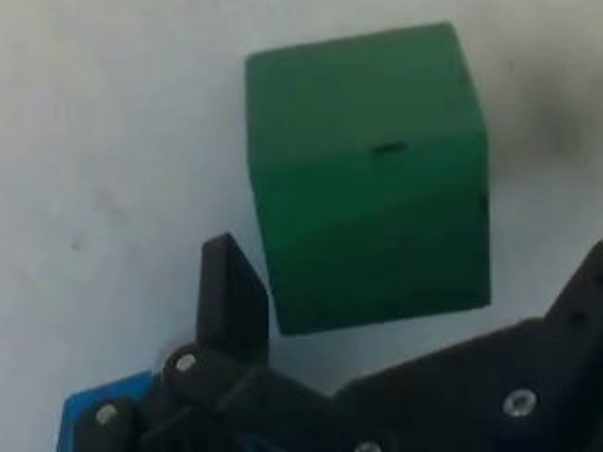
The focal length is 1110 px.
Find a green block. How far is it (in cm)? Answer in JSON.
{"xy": [368, 172], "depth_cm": 22.9}
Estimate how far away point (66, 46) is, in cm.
26.3
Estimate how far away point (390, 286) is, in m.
0.249
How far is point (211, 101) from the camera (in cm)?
27.3
